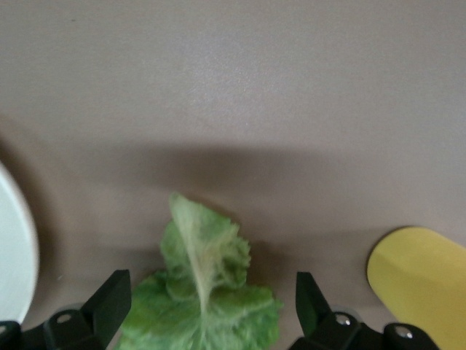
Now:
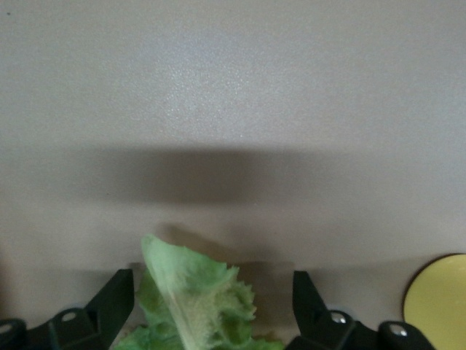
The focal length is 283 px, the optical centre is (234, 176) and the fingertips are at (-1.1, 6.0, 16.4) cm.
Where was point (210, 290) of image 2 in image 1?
[217, 239]
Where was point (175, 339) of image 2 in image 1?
[187, 279]
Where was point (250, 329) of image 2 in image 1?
[245, 274]
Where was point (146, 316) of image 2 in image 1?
[166, 260]
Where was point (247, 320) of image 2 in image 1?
[244, 267]
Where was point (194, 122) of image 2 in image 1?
[210, 111]
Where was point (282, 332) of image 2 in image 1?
[270, 281]
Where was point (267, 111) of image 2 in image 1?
[268, 106]
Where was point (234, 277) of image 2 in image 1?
[235, 232]
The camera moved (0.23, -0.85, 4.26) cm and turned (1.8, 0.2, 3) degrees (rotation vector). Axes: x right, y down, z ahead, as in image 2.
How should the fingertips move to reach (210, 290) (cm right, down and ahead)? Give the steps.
Match in image 1: (217, 239)
Lens distortion: small
With the camera's turn undone = (217, 239) rotated by (-1.8, -0.2, -3) degrees = (219, 249)
Disparity in y = 249 - 290 = -41 px
Pixels from centre = 249 - 176 = 73 px
Depth = (focal length * move down - pixels from centre * move ahead) / disparity = (283 * (-0.85) - 73 * 4.26) / (-41) = (-240.55 - 310.98) / (-41) = -551.53 / (-41) = 13.5 cm
Right of the camera = (x - centre x) * depth / focal length = (210 - 234) * 13.5 / 283 = -1.1 cm
Down from the camera = (y - centre y) * depth / focal length = (290 - 176) * 13.5 / 283 = 5.4 cm
From the fingertips = (right, down, depth) - fingertips = (-1.1, 5.4, 13.5) - (-1.1, 6.0, 16.4) = (0.0, -0.6, -2.9) cm
Is that point where the fingertips would close? maybe
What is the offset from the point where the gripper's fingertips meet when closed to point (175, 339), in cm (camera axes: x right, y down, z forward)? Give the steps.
Match in image 1: (187, 279)
Lens distortion: small
With the camera's turn undone = (187, 279) rotated by (-1.8, -0.2, -3) degrees = (191, 292)
Disparity in y = 292 - 339 = -47 px
Pixels from centre = 292 - 176 = 116 px
Depth = (focal length * move down - pixels from centre * move ahead) / disparity = (283 * (-0.85) - 116 * 4.26) / (-47) = (-240.55 - 494.16) / (-47) = -734.71 / (-47) = 15.6 cm
Right of the camera = (x - centre x) * depth / focal length = (175 - 234) * 15.6 / 283 = -3.3 cm
Down from the camera = (y - centre y) * depth / focal length = (339 - 176) * 15.6 / 283 = 9.0 cm
From the fingertips = (right, down, depth) - fingertips = (-3.3, 9.0, 15.6) - (-1.1, 6.0, 16.4) = (-2.2, 3.0, -0.8) cm
Is that point where the fingertips would close? no
